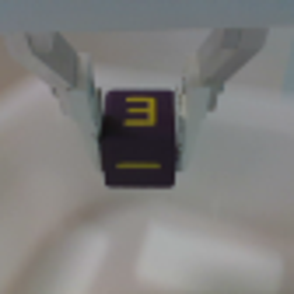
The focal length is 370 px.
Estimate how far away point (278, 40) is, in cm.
27.8
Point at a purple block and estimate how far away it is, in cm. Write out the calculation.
Location: (141, 141)
Endpoints: (103, 140), (173, 140)
Apparent size = 173 − 103 = 70 px
True size ≈ 3.2 cm
Distance = focal length × true size / apparent size = 370 × 3.2 / 70 = 16.9 cm
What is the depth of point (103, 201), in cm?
25.6
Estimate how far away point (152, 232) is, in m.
0.25
